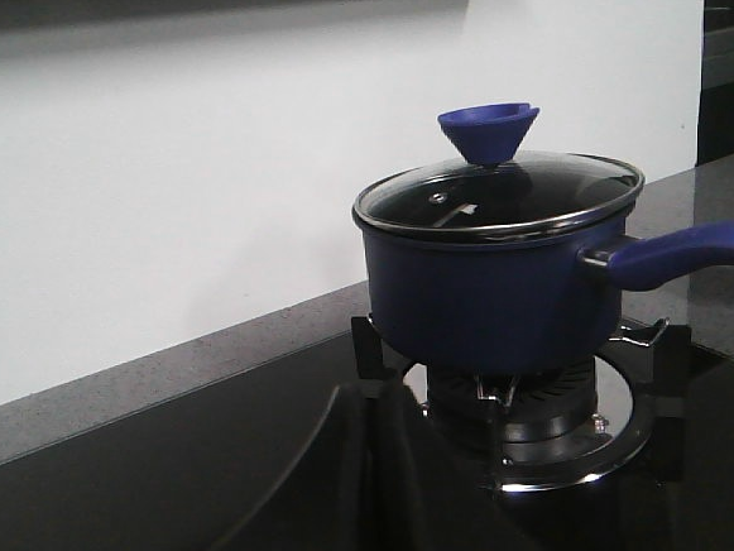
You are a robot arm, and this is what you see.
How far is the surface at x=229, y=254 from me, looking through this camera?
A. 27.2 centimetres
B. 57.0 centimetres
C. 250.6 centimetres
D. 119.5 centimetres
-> B
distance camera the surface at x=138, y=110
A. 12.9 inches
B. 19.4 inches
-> B
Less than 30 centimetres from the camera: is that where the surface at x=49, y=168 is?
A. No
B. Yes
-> A
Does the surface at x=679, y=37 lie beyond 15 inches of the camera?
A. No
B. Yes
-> B
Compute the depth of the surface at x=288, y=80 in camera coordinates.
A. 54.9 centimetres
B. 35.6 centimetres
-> A
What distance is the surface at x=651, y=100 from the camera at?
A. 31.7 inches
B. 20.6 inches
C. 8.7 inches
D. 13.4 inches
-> A
